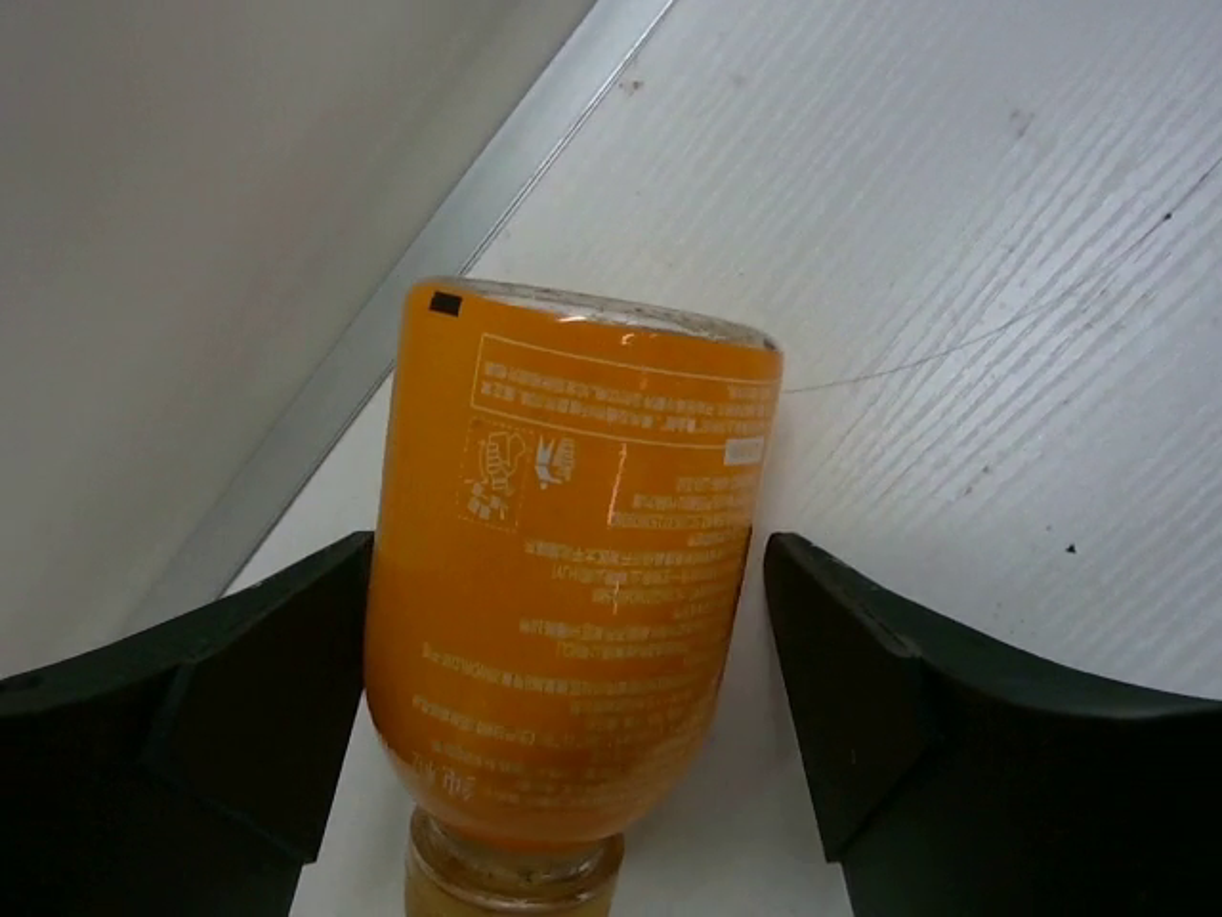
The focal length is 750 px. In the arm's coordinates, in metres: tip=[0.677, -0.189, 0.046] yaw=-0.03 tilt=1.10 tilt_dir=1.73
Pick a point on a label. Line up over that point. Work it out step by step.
Label: pixel (569, 482)
Spot straight below the gripper: (586, 550)
Error right in the picture ≈ 0.018 m (measured parallel to the ground, though from here the point appears left of the landing spot)
Error up in the picture ≈ 0.006 m
Picture right, in the arm's axes = (cos(yaw), sin(yaw)) = (cos(-0.03), sin(-0.03)) = (1.000, -0.030)
Picture up, in the arm's axes = (-sin(yaw), cos(yaw)) = (0.030, 1.000)
Move = error right × picture right + error up × picture up = 0.018 × (1.000, -0.030) + 0.006 × (0.030, 1.000) = (0.018, 0.005) m
Goal = tip + move = (0.677, -0.189) + (0.018, 0.005) = (0.695, -0.184) m
Length of the move = √(0.018² + 0.005²) = 0.019 m
Lined up before moving (within 0.02 m)? 0.019 < 0.02, so yes
